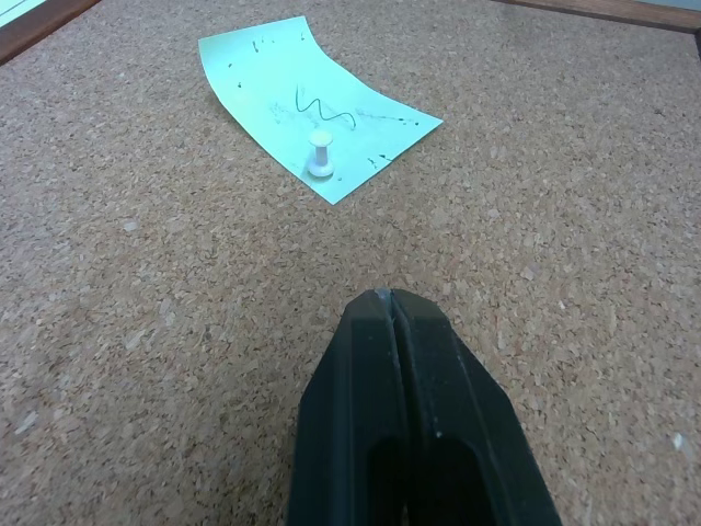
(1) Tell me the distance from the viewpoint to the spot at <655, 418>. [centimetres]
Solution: 9.2 centimetres
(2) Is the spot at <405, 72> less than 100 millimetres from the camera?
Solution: no
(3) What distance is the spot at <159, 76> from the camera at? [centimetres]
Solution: 16.3 centimetres
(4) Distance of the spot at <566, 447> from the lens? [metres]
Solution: 0.089 metres
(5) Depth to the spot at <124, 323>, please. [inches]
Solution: 4.1 inches
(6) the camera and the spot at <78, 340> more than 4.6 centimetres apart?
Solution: yes
